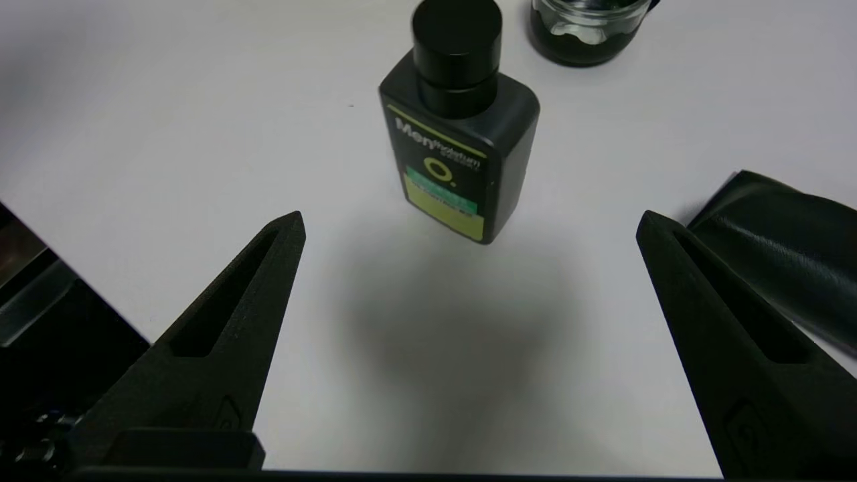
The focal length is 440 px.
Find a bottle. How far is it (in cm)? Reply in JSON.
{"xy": [459, 111], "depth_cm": 17.1}
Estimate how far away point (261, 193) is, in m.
0.290
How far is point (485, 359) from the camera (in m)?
0.239
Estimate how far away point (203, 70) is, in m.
0.341
